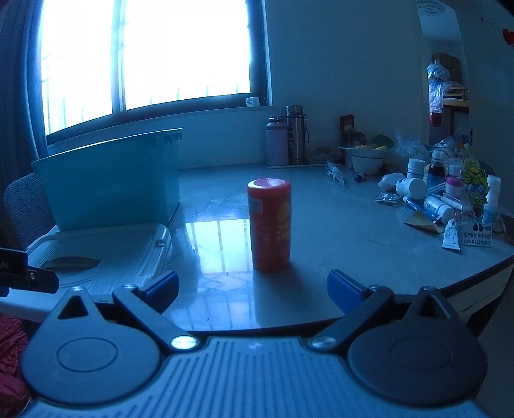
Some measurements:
Question: Is the red cylindrical canister at (269,225) broader than 4.2 inches?
Answer: No.

Question: Determine if the bin at (112,180) sits right or left of the bowl at (366,161) in the picture.
Answer: Left.

Question: Depth from the camera, the bowl at (366,161) as reference: is the red cylindrical canister at (269,225) closer or farther?
Answer: Closer.

Question: what move in the camera's directions, left/right, up/down and forward/back, gets the red cylindrical canister at (269,225) to where the bin at (112,180) is? Report lengths in inches.
Answer: Left by 10.1 inches, up by 2.7 inches, forward by 3.6 inches.

Question: Image-space vertical direction needed to move the red cylindrical canister at (269,225) onto the bowl at (366,161): up or down?
Answer: Up.

